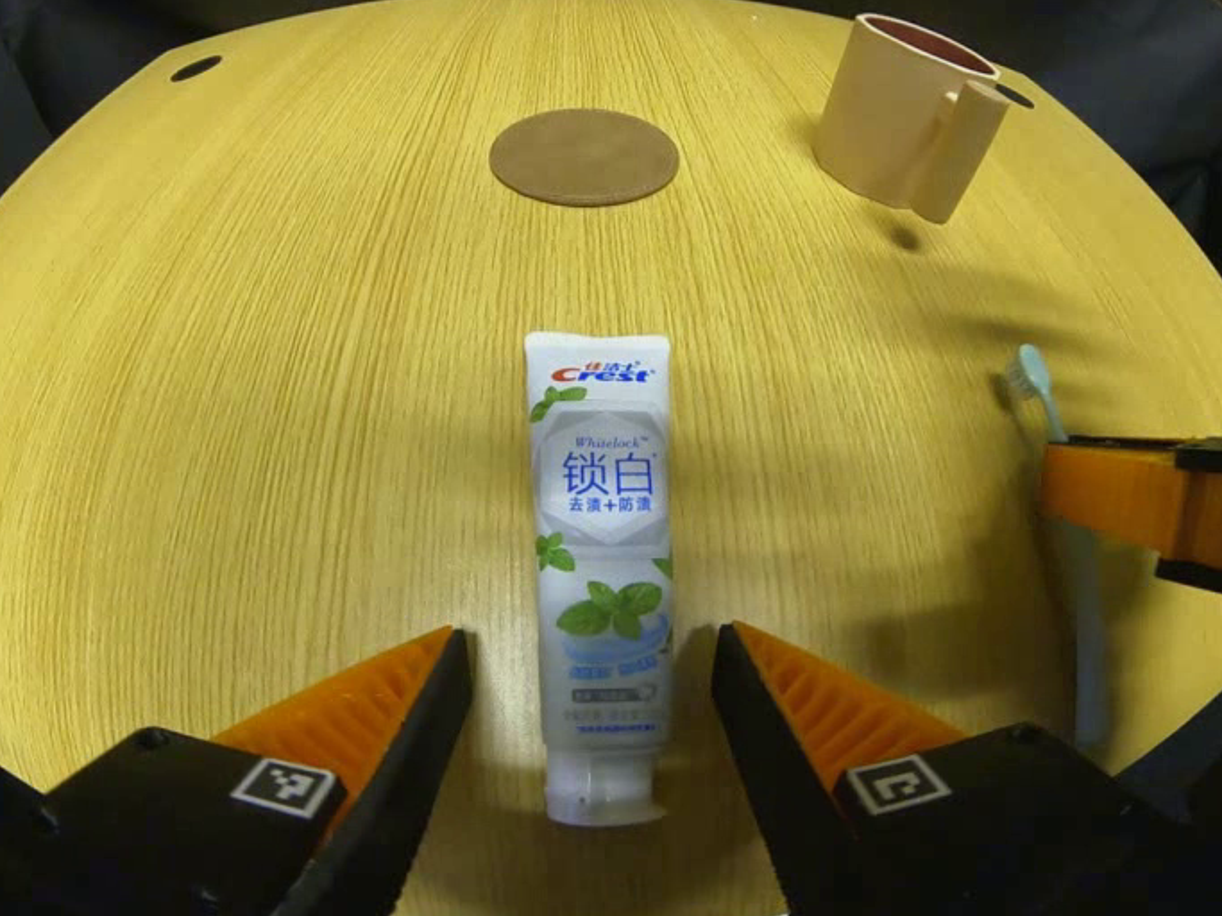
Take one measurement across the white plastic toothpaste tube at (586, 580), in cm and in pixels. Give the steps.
Real span ≈ 3.0 cm
Endpoints: (537, 581), (671, 579)
Apparent span = √((671 - 537)² + (581 - 579)²) = 134 px
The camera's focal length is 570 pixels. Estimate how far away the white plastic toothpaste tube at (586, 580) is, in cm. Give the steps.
Depth = focal length · real span / apparent span = 570 · 3.0 / 134 = 12.8 cm
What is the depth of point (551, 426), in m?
0.14
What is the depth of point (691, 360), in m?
0.17
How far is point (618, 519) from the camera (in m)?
0.12
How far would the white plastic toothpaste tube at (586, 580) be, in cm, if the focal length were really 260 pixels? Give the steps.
Depth = focal length · real span / apparent span = 260 · 3.0 / 134 = 5.8 cm
